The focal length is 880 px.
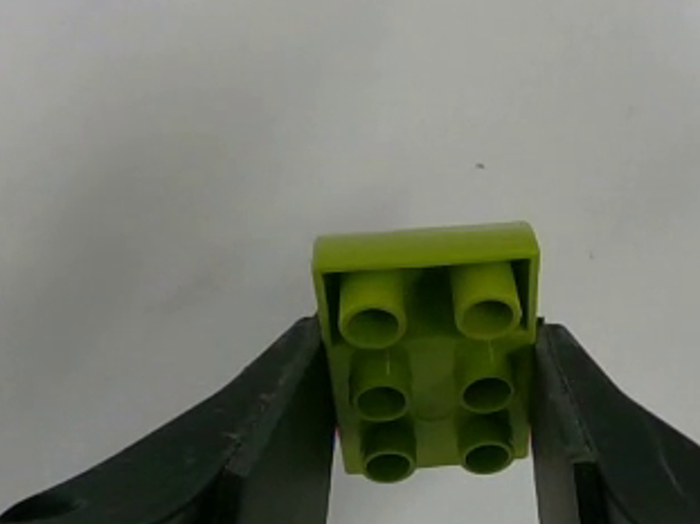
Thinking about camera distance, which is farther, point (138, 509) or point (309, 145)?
point (309, 145)

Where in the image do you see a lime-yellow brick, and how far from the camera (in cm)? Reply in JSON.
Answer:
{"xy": [428, 345], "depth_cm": 13.2}

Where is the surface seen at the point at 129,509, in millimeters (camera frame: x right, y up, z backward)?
(-18, -21, -77)

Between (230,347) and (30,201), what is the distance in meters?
0.06

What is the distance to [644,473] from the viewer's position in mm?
81

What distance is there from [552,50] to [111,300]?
129mm

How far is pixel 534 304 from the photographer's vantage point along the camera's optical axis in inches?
5.08

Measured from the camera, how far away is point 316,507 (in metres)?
0.13

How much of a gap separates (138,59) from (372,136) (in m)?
0.06

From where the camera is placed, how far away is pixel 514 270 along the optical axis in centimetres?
13.0

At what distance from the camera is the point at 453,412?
0.14 meters

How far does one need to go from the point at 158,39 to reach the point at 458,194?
0.266 feet

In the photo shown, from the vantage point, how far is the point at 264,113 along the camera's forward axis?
0.22 m

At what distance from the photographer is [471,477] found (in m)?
0.26

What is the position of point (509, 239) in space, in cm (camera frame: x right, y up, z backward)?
(2.3, 0.3, -12.6)

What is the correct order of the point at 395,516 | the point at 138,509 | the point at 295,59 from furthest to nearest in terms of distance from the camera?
the point at 395,516 > the point at 295,59 > the point at 138,509

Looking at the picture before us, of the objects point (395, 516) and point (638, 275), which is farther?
point (395, 516)

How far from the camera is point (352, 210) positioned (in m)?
0.23
